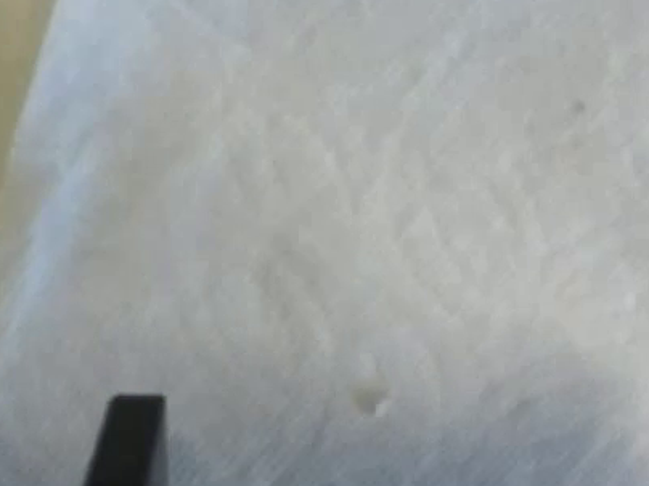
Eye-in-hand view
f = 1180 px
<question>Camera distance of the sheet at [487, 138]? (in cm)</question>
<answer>About 18.2 cm</answer>
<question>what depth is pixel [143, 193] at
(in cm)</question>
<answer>About 18.0 cm</answer>
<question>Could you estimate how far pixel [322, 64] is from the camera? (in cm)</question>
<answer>About 17.5 cm</answer>
